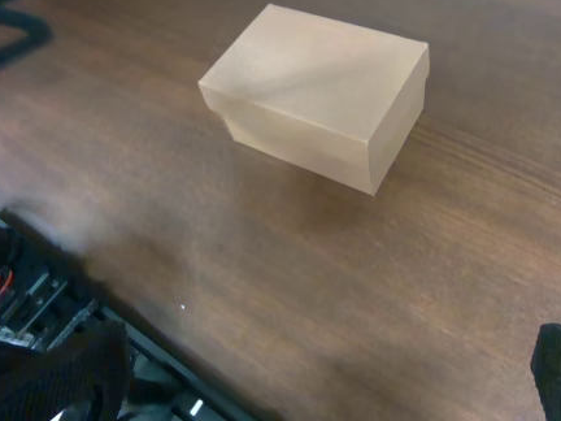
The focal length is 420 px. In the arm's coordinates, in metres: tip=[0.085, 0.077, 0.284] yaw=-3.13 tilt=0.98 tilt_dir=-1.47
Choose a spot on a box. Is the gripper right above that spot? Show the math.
Box: at (313, 85)
Spot straight below the gripper: (378, 413)
Offset right in the picture ~ -0.046 m
Offset up in the picture ~ 0.275 m
Picture right, in the arm's axes = (cos(yaw), sin(yaw)) = (cos(-3.13), sin(-3.13)) = (-1.000, -0.012)
Picture up, in the arm's axes = (-sin(yaw), cos(yaw)) = (0.012, -1.000)
Move = offset right * picture right + offset up * picture up = -0.046 * (-1.000, -0.012) + 0.275 * (0.012, -1.000) = (0.049, -0.274) m
Goal = tip + move = (0.085, 0.077) + (0.049, -0.274) = (0.134, -0.197) m
Length of the move = sqrt(0.049**2 + (-0.274)**2) = 0.278 m
Lined up (within 0.02 m)? 0.278 >= 0.02, so no
